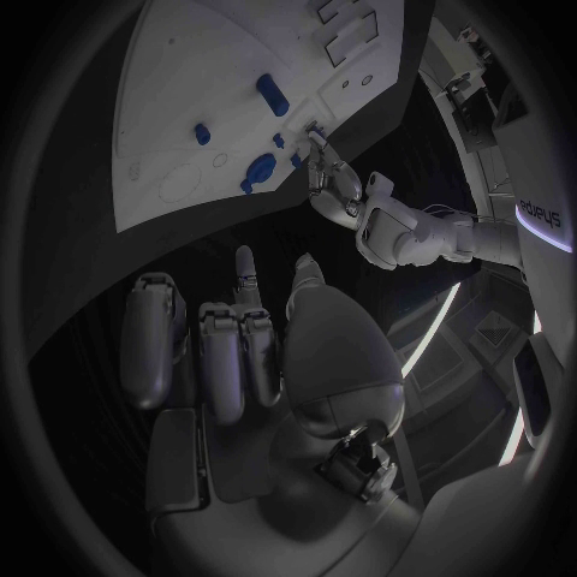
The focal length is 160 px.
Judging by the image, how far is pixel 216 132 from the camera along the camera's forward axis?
5.23 inches

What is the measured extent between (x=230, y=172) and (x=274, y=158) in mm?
89

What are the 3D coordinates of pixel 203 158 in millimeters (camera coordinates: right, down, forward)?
(-104, -134, 165)

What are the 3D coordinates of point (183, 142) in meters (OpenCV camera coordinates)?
(-0.098, -0.113, 0.113)

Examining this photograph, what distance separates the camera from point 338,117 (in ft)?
0.77

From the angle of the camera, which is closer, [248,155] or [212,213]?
[248,155]

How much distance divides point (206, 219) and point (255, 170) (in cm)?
14.6

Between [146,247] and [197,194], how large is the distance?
128 millimetres

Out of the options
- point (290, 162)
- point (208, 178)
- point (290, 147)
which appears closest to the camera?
point (208, 178)

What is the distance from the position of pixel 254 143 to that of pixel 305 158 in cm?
20.3

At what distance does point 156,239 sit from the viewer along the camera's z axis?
23.7 cm

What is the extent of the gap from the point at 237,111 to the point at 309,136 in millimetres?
164

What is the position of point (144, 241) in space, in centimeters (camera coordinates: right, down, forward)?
(-23.9, -6.5, 21.0)

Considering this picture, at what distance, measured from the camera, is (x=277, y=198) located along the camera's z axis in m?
0.53

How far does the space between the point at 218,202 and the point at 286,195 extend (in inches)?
12.89

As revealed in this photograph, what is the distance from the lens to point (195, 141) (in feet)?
0.40

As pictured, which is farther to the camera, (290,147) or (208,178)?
(290,147)

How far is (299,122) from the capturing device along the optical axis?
0.663 feet

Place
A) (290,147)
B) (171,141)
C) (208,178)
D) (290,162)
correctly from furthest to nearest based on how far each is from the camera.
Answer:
1. (290,162)
2. (290,147)
3. (208,178)
4. (171,141)

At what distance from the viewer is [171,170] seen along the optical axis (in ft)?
0.47

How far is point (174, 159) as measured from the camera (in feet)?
0.44

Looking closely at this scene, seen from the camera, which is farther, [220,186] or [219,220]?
[219,220]

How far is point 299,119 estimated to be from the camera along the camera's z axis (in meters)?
0.20
